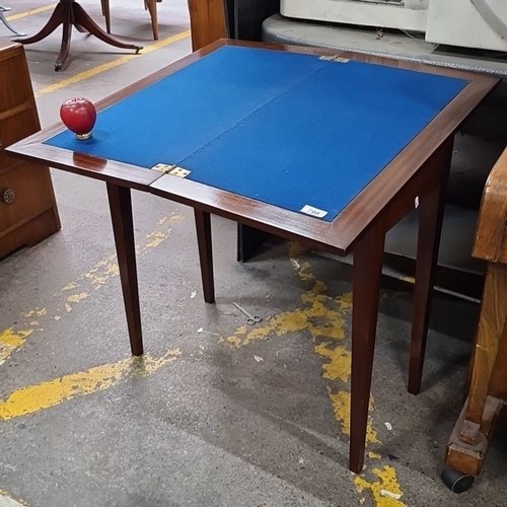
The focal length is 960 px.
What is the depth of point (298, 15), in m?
3.261
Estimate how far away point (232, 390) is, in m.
2.971
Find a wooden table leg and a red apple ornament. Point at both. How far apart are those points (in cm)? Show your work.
Wooden table leg: at (427, 262), depth: about 269.6 cm
Red apple ornament: at (78, 117), depth: about 244.7 cm
Difference in the image plane: about 100.2 cm
Depth difference = 269.6 - 244.7 = 24.9 cm
Total distance = sqrt(difference in the image plane^2 + depth difference^2) = sqrt(100.2^2 + 24.9^2) = 103.2 cm
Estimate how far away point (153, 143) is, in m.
2.469
